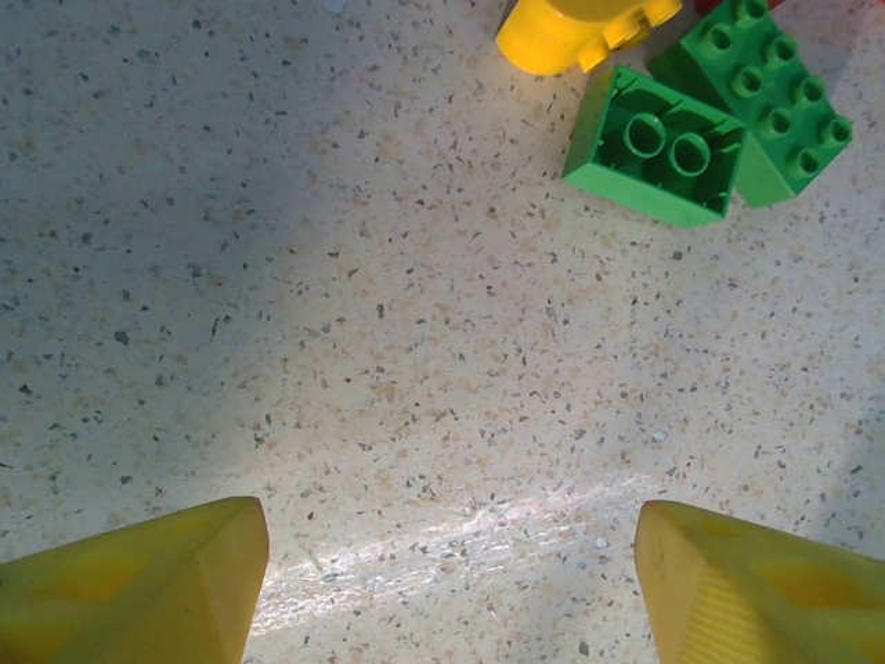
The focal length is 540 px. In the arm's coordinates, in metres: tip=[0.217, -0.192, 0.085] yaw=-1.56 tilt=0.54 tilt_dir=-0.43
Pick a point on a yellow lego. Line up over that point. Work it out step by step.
Yellow lego: pixel (574, 28)
Where the gripper would land: (391, 446)
Error right in the image: about 0.047 m
Error up in the image: about 0.119 m
Image right, in the arm's axes = (cos(yaw), sin(yaw)) = (cos(-1.56), sin(-1.56)) = (0.011, -1.000)
Image up, in the arm's axes = (-sin(yaw), cos(yaw)) = (1.000, 0.011)
Move = error right * image right + error up * image up = 0.047 * (0.011, -1.000) + 0.119 * (1.000, 0.011) = (0.120, -0.046) m
New position = tip + move = (0.217, -0.192) + (0.120, -0.046) = (0.337, -0.238) m
Distance to move = sqrt(0.120^2 + (-0.046)^2) = 0.129 m
Lined up before the move (within 0.02 m)? 0.129 >= 0.02, so no
